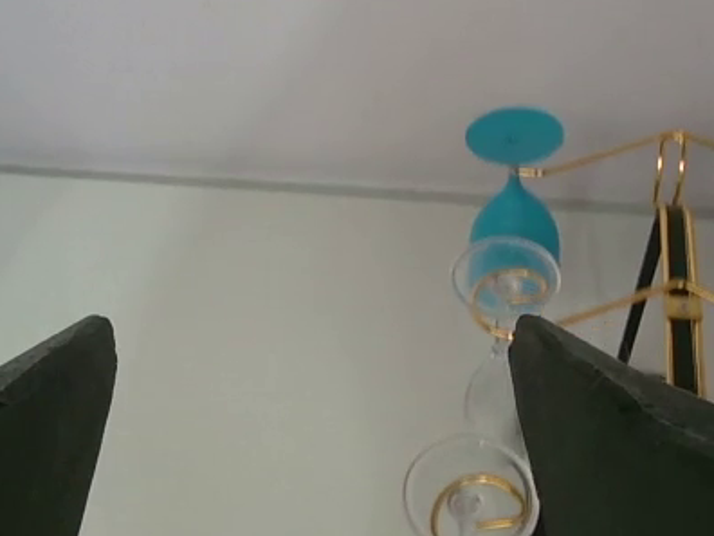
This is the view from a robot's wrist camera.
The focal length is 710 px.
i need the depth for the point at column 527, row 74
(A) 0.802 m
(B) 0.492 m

(A)

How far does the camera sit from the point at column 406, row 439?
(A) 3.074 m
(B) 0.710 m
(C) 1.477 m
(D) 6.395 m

(B)

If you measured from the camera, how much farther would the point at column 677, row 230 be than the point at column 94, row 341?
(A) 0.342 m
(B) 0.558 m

(A)

